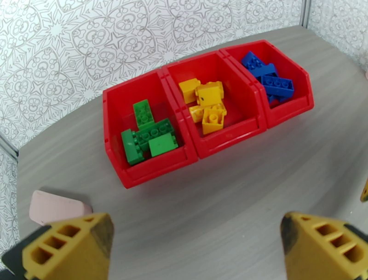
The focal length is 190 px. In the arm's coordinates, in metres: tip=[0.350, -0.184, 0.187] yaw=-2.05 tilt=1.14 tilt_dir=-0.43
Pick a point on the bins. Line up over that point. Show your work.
Bins: at (230, 138)
Spot straight below the gripper: (207, 248)
Error right in the picture: about 0.041 m
Error up in the picture: about 0.153 m
Picture right, in the arm's axes = (cos(yaw), sin(yaw)) = (cos(-2.05), sin(-2.05)) = (-0.461, -0.887)
Picture up, in the arm's axes = (-sin(yaw), cos(yaw)) = (0.887, -0.461)
Move = error right * picture right + error up * picture up = 0.041 * (-0.461, -0.887) + 0.153 * (0.887, -0.461) = (0.117, -0.107) m
Target = tip + move = (0.350, -0.184) + (0.117, -0.107) = (0.467, -0.291) m
Distance to move = sqrt(0.117^2 + (-0.107)^2) = 0.159 m
Lined up before the move (within 0.02 m)? 0.159 >= 0.02, so no
